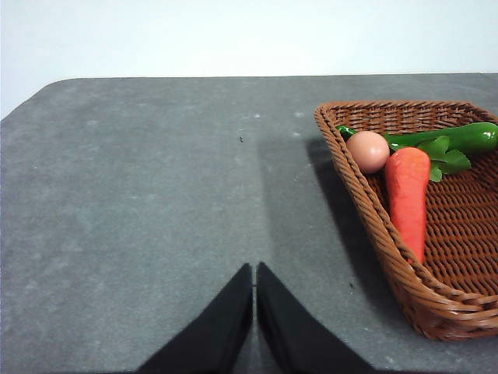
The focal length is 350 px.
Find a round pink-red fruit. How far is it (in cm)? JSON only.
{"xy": [367, 150], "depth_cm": 35.3}
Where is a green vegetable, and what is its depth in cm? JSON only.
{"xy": [458, 139], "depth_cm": 36.4}
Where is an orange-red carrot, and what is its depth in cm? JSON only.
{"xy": [408, 199], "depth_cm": 29.2}
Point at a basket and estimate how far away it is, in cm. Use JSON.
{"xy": [366, 202], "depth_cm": 25.4}
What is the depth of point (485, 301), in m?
0.179
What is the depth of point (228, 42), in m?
0.681
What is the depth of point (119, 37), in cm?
65.5
